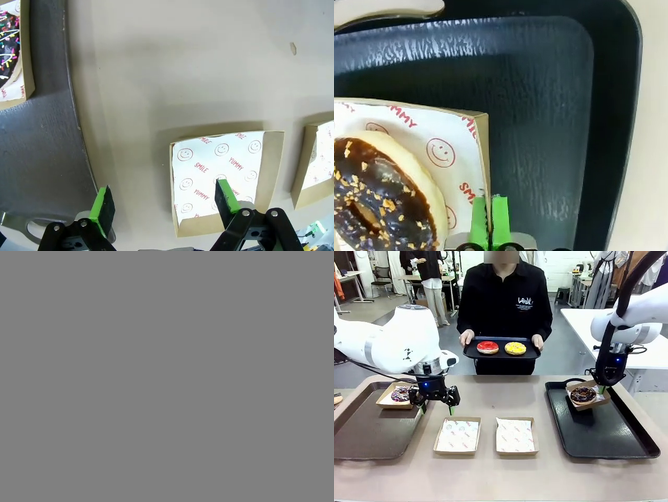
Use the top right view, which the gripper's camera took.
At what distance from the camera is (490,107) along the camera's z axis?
7.20 inches

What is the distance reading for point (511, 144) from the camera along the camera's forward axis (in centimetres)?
19.3

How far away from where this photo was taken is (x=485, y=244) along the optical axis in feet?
0.36

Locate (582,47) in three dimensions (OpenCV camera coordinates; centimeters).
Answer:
(4.7, -4.5, 16.8)

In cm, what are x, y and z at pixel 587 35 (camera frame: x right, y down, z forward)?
(4.9, -5.1, 16.5)

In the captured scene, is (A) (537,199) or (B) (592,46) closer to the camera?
(B) (592,46)

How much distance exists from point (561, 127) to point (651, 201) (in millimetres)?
109

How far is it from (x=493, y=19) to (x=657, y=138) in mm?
138

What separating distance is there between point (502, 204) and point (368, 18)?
126 mm

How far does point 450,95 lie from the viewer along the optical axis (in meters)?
0.18

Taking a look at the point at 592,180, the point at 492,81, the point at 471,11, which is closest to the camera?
the point at 471,11

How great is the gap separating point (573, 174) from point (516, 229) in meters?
0.06

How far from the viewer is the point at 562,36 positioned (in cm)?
16.5

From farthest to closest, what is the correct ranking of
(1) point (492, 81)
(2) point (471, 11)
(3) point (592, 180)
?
(3) point (592, 180) → (1) point (492, 81) → (2) point (471, 11)

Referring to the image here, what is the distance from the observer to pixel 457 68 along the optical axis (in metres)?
0.17

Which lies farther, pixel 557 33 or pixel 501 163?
pixel 501 163

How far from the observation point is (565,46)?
0.551 feet

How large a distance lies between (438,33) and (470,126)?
0.197 ft

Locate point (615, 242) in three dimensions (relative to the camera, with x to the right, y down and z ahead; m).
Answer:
(0.100, 0.100, 0.239)

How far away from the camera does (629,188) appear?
0.704 ft

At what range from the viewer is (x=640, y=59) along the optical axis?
14.5 cm

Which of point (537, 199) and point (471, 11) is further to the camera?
point (537, 199)

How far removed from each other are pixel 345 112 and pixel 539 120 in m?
0.12
